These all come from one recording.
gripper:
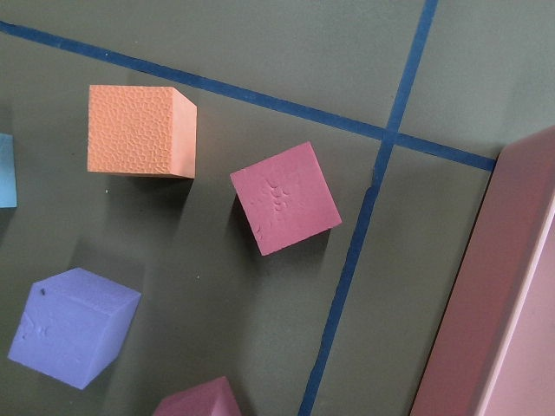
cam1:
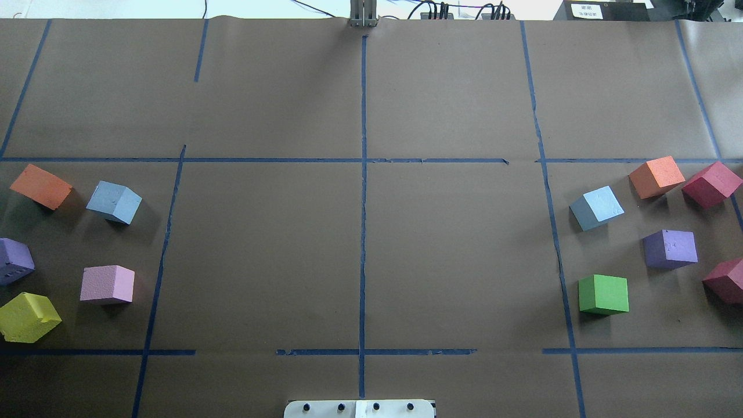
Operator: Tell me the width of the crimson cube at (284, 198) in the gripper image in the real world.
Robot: 5.9 centimetres
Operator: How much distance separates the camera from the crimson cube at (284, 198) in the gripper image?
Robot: 27.6 centimetres
